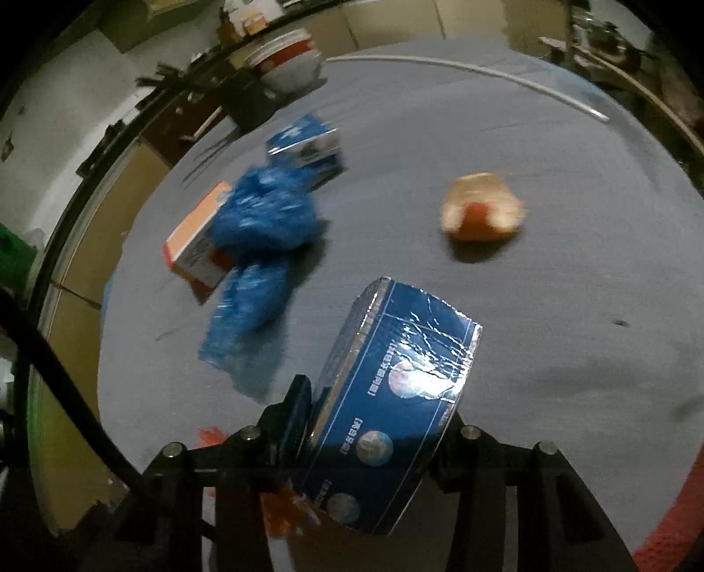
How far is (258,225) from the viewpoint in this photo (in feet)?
0.465

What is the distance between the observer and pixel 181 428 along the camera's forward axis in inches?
6.80

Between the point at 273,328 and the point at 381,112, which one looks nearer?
the point at 273,328

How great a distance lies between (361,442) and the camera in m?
0.078

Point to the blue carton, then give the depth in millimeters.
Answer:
[396,396], 81 millimeters

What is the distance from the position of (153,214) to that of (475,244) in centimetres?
50.6

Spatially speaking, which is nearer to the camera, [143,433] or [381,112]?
[143,433]

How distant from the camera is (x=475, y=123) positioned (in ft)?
0.611

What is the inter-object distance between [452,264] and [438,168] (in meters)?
0.086

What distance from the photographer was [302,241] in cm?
16.3

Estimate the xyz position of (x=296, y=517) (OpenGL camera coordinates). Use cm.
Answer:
(-3.4, -11.8, -11.8)

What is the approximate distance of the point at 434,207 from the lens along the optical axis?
16.6cm

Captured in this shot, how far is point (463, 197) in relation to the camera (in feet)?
0.433

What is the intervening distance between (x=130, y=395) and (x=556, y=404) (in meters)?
0.374

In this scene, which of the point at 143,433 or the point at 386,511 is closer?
the point at 386,511

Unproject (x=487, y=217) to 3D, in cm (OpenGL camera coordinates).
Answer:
(6.8, 4.9, -12.4)

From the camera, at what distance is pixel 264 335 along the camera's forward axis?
175mm

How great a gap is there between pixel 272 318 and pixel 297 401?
0.309 feet
